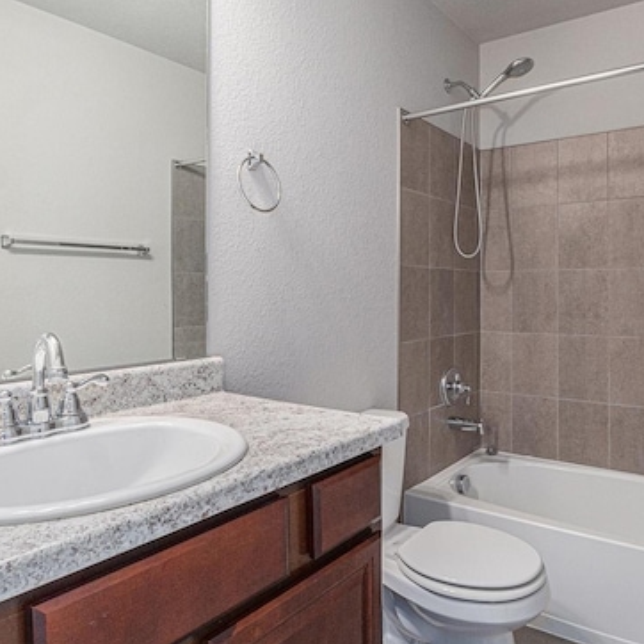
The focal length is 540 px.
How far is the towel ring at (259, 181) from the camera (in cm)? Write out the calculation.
Edges: (252, 149), (266, 214)
Physical size: about 18.6 cm
Apparent size = sqrt((266 - 252)^2 + (214 - 149)^2) = 66 px
Depth = focal length * physical size / apparent size = 540 * 18.6 / 66 = 152.2 cm
